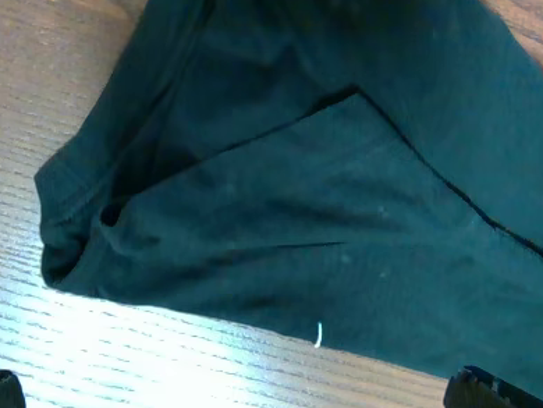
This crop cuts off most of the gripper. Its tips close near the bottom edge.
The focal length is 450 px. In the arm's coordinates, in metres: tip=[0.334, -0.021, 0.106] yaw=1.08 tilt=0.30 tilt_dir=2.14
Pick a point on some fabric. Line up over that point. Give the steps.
Fabric: at (333, 167)
Going straight down, the gripper lands at: (196, 257)
Offset right in the image ~ 0.062 m
Offset up in the image ~ 0.041 m
Image right, in the arm's axes = (cos(yaw), sin(yaw)) = (cos(1.08), sin(1.08)) = (0.471, 0.882)
Image up, in the arm's axes = (-sin(yaw), cos(yaw)) = (-0.882, 0.471)
Move = offset right * image right + offset up * image up = 0.062 * (0.471, 0.882) + 0.041 * (-0.882, 0.471) = (-0.007, 0.074) m
Target = tip + move = (0.334, -0.021) + (-0.007, 0.074) = (0.327, 0.053) m
Distance to move = sqrt((-0.007)**2 + 0.074**2) = 0.074 m
Lined up already (within 0.02 m)? 0.074 >= 0.02, so no
